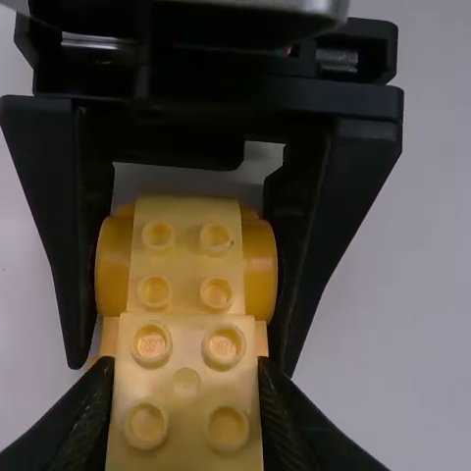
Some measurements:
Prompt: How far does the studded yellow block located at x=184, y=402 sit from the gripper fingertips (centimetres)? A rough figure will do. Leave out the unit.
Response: 1

